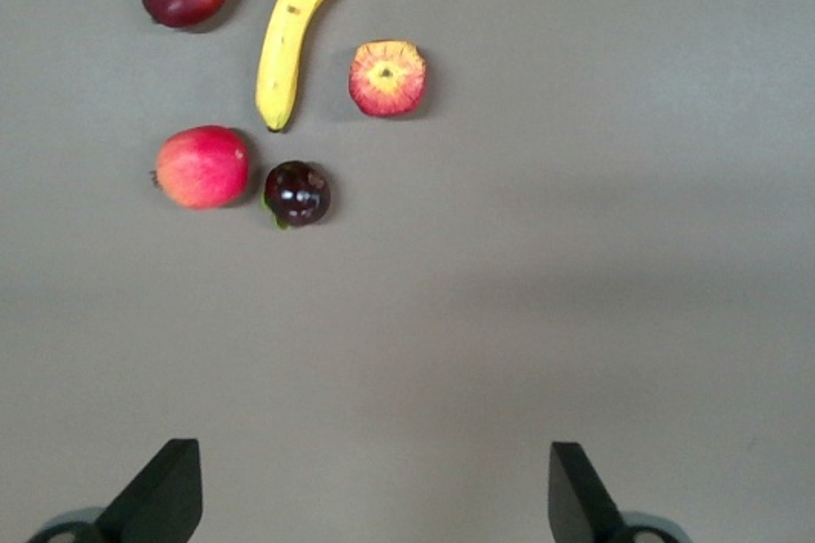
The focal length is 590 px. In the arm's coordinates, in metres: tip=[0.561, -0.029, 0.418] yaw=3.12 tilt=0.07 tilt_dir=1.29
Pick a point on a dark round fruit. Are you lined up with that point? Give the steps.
Dark round fruit: at (295, 188)
Where the gripper would land: (409, 243)
Error right in the picture ~ -0.098 m
Error up in the picture ~ 0.058 m
Picture right, in the arm's axes = (cos(yaw), sin(yaw)) = (cos(3.12), sin(3.12)) = (-1.000, 0.022)
Picture up, in the arm's axes = (-sin(yaw), cos(yaw)) = (-0.022, -1.000)
Move = error right * picture right + error up * picture up = -0.098 * (-1.000, 0.022) + 0.058 * (-0.022, -1.000) = (0.097, -0.060) m
Goal = tip + move = (0.561, -0.029) + (0.097, -0.060) = (0.658, -0.089) m
Length of the move = sqrt(0.097**2 + (-0.060)**2) = 0.114 m
Lined up (within 0.02 m)? 0.114 >= 0.02, so no
